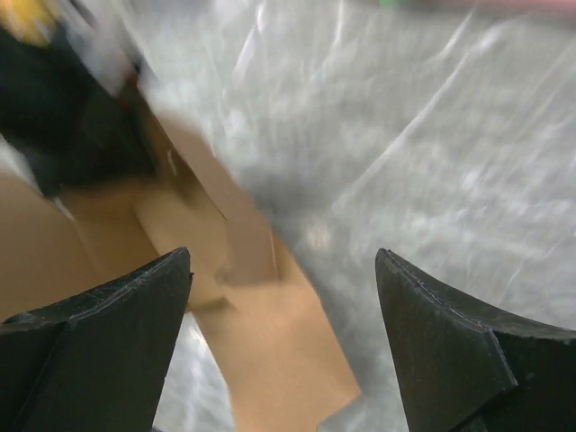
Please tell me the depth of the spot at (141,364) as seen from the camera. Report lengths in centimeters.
The depth is 10.3 cm.

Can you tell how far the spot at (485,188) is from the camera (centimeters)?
That's 29.5 cm.

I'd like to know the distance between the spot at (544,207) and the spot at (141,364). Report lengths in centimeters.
Just about 30.8 cm.

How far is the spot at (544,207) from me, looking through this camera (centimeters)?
Roughly 28.2 cm from the viewpoint.

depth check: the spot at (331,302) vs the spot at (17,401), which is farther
The spot at (331,302) is farther.

